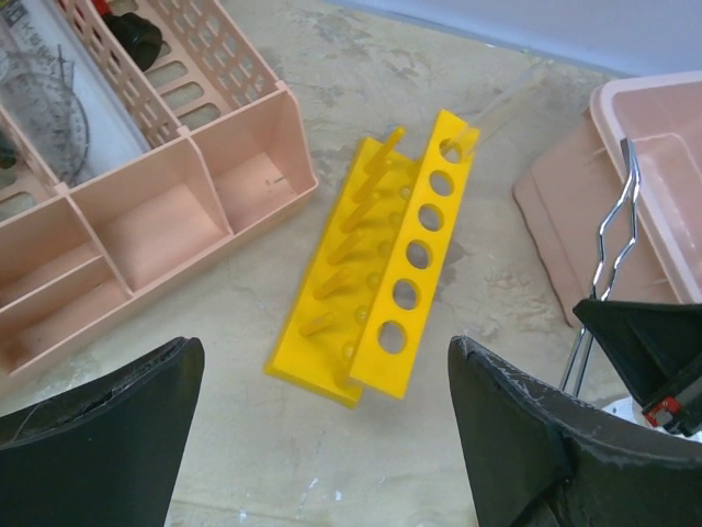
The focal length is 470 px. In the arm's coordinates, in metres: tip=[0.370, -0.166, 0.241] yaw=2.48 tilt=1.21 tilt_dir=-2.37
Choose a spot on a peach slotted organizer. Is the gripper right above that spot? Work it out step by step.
Peach slotted organizer: at (58, 280)
Spot straight below the gripper: (233, 403)
Error right in the image ≈ -0.114 m
Error up in the image ≈ 0.062 m
Image right, in the arm's axes = (cos(yaw), sin(yaw)) = (cos(2.48), sin(2.48)) = (-0.789, 0.614)
Image up, in the arm's axes = (-sin(yaw), cos(yaw)) = (-0.614, -0.789)
Move = error right * image right + error up * image up = -0.114 * (-0.789, 0.614) + 0.062 * (-0.614, -0.789) = (0.052, -0.119) m
Goal = tip + move = (0.370, -0.166) + (0.052, -0.119) = (0.422, -0.285) m
Length of the move = sqrt(0.052^2 + (-0.119)^2) = 0.130 m
Lined up (within 0.02 m)? 0.130 >= 0.02, so no
